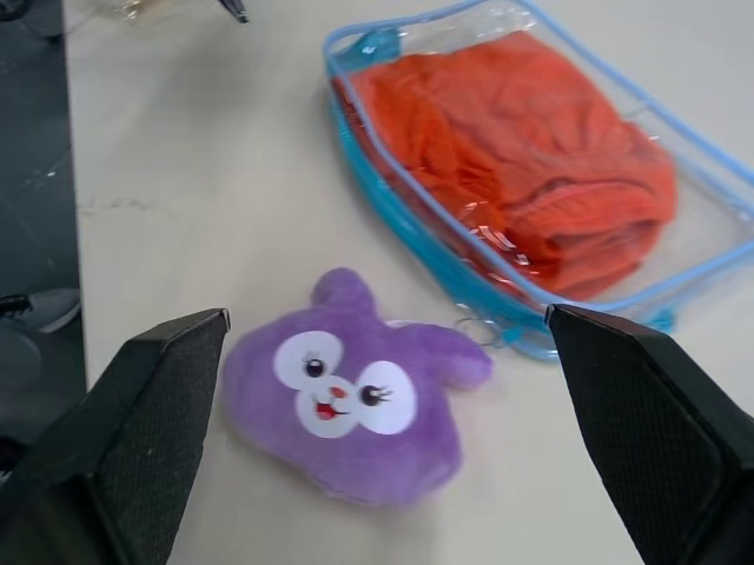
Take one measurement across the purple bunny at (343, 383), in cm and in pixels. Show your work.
Physical size ≈ 9.1 cm
Opposite edges: (253, 332), (459, 450)
Apparent size = √((459 - 253)² + (450 - 332)²) = 237 px
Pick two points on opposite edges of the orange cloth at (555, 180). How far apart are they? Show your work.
Physical size ≈ 17.1 cm
Opposite edges: (424, 55), (640, 261)
Apparent size = √((640 - 424)² + (261 - 55)²) = 298 px
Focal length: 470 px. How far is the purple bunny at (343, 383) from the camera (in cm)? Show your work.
Distance from the camera = focal length · physical size / apparent size = 470 · 9.1 / 237 = 18.0 cm
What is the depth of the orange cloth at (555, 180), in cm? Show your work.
Distance from the camera = focal length · physical size / apparent size = 470 · 17.1 / 298 = 27.0 cm
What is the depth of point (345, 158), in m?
0.264
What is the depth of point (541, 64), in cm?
27.5
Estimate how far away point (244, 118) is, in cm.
28.8
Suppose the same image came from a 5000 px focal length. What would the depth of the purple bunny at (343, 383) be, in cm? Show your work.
Distance from the camera = focal length · physical size / apparent size = 5000 · 9.1 / 237 = 192.0 cm
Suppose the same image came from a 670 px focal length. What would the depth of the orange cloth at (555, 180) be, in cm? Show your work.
Distance from the camera = focal length · physical size / apparent size = 670 · 17.1 / 298 = 38.4 cm
